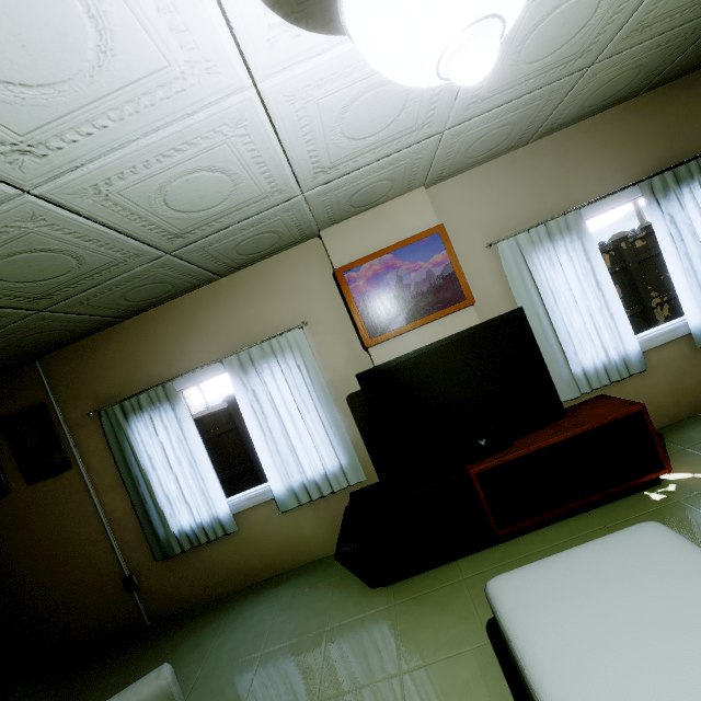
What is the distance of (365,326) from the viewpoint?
10.1ft

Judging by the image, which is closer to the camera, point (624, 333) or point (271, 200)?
point (271, 200)

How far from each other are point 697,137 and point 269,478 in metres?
4.87

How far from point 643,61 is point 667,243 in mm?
1427

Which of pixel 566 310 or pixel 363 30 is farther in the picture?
pixel 566 310

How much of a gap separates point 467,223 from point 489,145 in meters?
0.62

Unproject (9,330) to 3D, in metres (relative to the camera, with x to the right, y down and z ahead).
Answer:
(-2.47, -0.15, 2.54)

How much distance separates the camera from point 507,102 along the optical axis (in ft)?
7.38

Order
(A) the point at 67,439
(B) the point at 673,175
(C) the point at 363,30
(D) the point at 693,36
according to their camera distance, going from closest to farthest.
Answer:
(C) the point at 363,30 < (D) the point at 693,36 < (B) the point at 673,175 < (A) the point at 67,439

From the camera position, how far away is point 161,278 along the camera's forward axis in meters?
2.74

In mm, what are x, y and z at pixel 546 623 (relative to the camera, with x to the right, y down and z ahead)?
(802, 1121, 1438)

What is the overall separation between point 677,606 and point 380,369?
1834 millimetres

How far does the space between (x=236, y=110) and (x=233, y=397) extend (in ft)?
24.1

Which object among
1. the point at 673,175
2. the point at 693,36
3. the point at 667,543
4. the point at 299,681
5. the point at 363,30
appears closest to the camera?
the point at 363,30

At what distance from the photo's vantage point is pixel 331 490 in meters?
3.27

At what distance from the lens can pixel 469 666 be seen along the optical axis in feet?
5.89

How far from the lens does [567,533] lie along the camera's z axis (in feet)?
7.82

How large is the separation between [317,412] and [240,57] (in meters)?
2.58

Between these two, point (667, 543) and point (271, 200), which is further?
point (271, 200)

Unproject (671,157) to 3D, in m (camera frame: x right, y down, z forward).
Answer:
(2.83, -1.70, 3.08)

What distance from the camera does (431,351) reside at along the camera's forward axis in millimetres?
2607

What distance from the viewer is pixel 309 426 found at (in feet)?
10.6

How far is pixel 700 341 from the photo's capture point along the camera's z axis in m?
3.06
